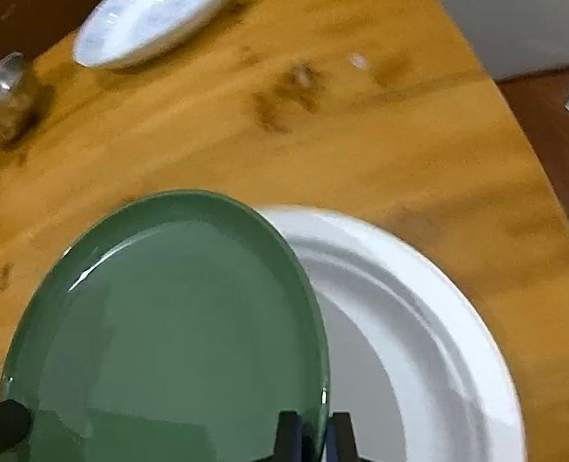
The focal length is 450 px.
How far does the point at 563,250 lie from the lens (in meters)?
0.17

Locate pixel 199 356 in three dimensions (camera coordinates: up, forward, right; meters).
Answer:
(-0.045, 0.156, -0.031)

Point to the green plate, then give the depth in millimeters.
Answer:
[162,360], 162 millimeters

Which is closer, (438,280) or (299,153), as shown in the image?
(438,280)

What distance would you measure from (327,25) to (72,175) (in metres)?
0.22

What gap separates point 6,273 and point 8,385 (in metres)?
0.17

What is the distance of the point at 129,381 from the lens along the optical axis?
165 mm

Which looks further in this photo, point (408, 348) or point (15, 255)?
point (15, 255)

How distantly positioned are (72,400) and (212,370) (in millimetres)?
77

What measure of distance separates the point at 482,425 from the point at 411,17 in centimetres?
25.2

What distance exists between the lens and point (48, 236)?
312mm

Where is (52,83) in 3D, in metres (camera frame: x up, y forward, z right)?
(0.173, 0.434, -0.257)

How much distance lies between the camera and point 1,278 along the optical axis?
0.32m

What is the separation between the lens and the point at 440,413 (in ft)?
0.51

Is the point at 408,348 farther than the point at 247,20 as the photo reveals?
No

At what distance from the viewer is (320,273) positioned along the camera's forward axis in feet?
0.65

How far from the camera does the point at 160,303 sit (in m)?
0.17

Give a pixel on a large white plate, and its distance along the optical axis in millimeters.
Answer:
[425, 360], 166 millimeters

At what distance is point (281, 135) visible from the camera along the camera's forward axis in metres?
0.26
